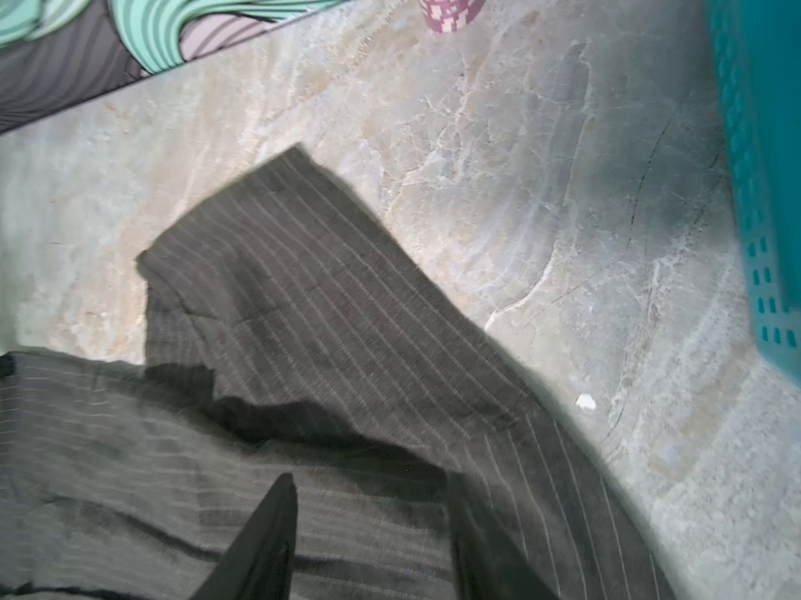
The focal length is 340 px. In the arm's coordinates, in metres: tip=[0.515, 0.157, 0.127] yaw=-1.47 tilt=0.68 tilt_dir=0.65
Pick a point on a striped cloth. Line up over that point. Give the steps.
Striped cloth: pixel (321, 370)
Spot straight below the gripper: (440, 409)
Gap right in the image ≈ -0.082 m
Gap up in the image ≈ 0.018 m
Image right, in the arm's axes = (cos(yaw), sin(yaw)) = (cos(-1.47), sin(-1.47)) = (0.101, -0.995)
Image up, in the arm's axes = (-sin(yaw), cos(yaw)) = (0.995, 0.101)
Move = gap right × image right + gap up × image up = -0.082 × (0.101, -0.995) + 0.018 × (0.995, 0.101) = (0.010, 0.083) m
New position = tip + move = (0.515, 0.157) + (0.010, 0.083) = (0.525, 0.240) m
Length of the move = √(0.010² + 0.083²) = 0.084 m
Lined up before the move (within 0.02 m)? 0.084 ≥ 0.02, so no
